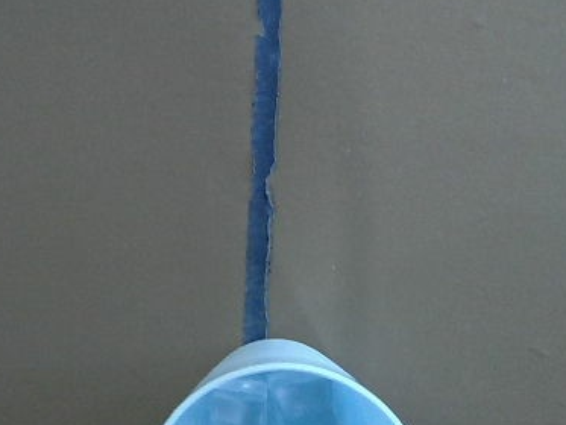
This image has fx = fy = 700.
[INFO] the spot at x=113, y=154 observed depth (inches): 10.6
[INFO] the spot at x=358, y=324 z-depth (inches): 10.7
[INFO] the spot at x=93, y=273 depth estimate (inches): 10.6
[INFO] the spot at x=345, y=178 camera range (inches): 10.7
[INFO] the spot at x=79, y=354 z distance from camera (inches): 10.7
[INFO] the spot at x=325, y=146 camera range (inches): 10.7
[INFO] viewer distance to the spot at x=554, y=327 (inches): 10.8
